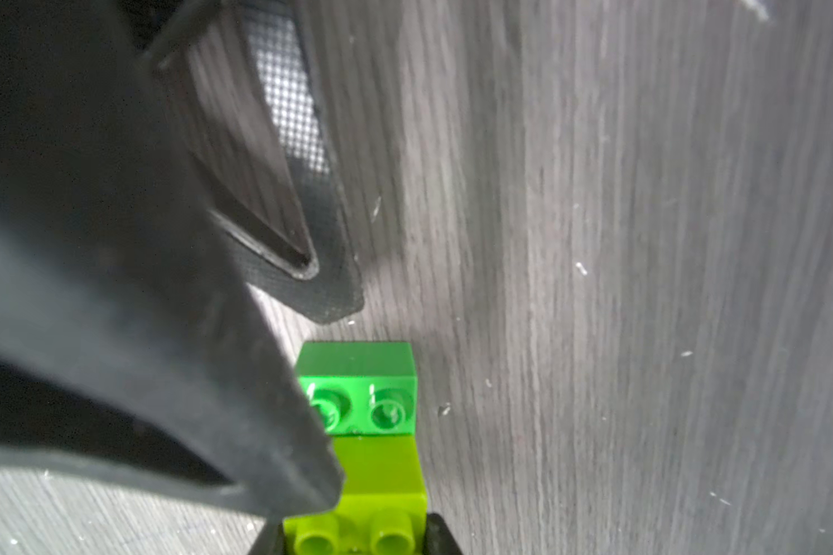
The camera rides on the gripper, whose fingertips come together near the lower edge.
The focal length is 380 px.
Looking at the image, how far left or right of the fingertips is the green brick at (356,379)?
0.4 centimetres to the left
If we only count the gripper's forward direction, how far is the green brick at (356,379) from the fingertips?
about 1.4 centimetres
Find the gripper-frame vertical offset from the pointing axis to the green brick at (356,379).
3.4 centimetres up
